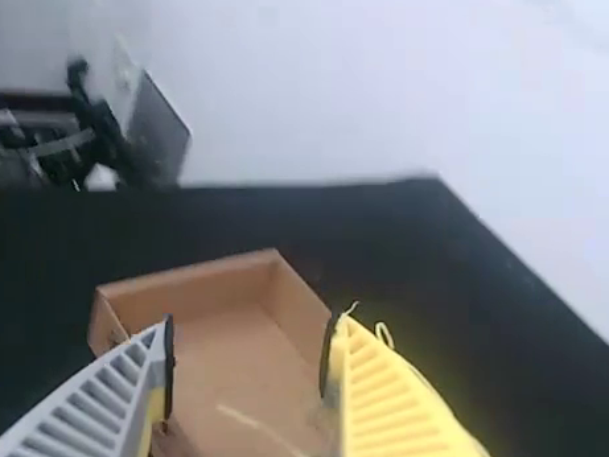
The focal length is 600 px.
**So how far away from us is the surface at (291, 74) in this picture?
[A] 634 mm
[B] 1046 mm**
B

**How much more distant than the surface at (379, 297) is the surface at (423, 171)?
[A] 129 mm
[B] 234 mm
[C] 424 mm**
B

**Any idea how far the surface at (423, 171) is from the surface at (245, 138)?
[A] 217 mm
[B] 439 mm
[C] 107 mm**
B

